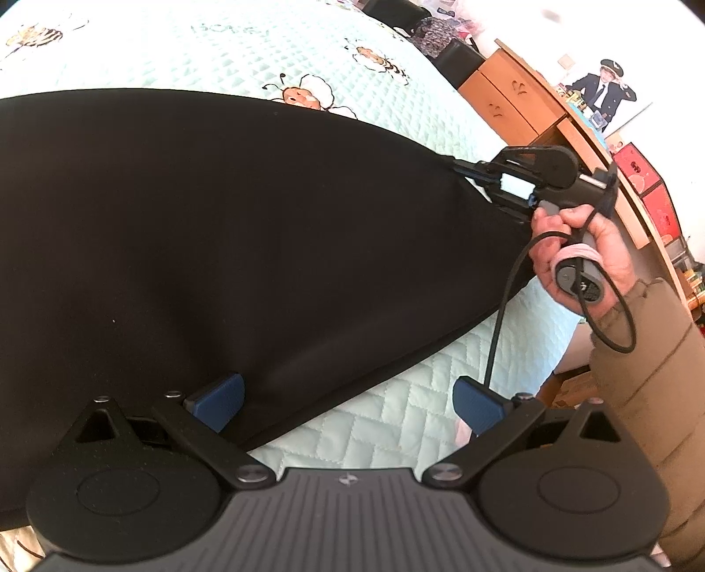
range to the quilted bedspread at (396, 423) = 16.8 centimetres
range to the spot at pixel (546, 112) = 88.3 centimetres
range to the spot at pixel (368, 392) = 16.9 centimetres
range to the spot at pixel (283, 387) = 14.5 centimetres
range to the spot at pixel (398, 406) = 17.4 centimetres
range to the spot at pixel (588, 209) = 23.6 centimetres
